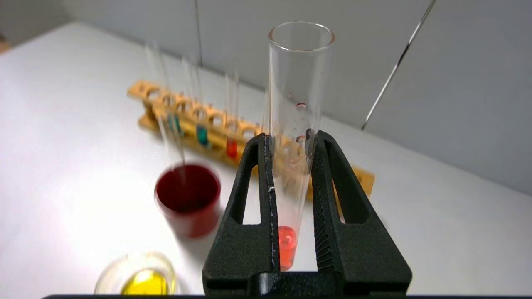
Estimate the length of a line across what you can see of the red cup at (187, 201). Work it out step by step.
Actual size: about 9.8 cm
Endpoints: (187, 164), (187, 236)
Size in the image = 236 - 164 = 72 px
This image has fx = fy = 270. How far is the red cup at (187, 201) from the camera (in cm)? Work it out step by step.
Depth = focal length * actual size / size in the image = 270 * 9.8 / 72 = 36.8 cm
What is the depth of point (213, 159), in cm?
48.0
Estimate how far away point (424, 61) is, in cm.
42.7
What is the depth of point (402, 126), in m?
0.52
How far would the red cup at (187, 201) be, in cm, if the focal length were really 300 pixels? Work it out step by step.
Depth = focal length * actual size / size in the image = 300 * 9.8 / 72 = 40.8 cm
